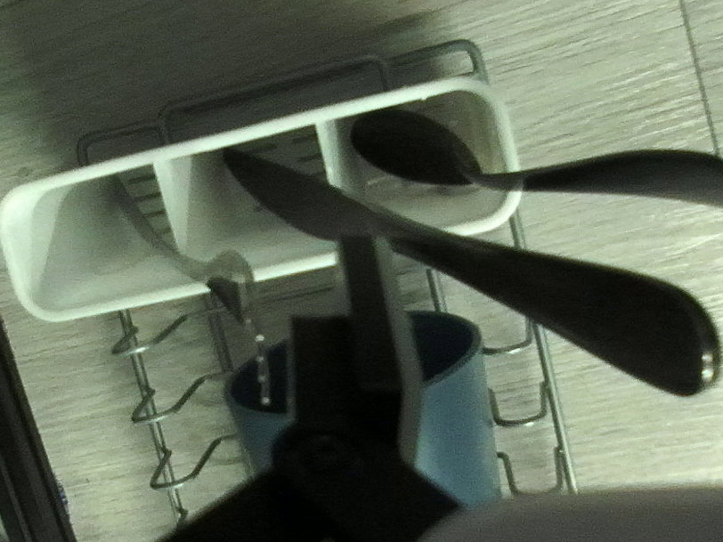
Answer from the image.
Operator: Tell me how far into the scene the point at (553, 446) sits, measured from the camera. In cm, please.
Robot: It's roughly 40.1 cm from the lens.
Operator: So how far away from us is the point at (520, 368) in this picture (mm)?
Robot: Close to 396 mm.
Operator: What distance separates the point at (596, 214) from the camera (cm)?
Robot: Somewhere near 38.4 cm.
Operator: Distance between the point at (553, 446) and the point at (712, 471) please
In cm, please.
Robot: It's about 6.3 cm.
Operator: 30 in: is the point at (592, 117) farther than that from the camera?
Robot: No
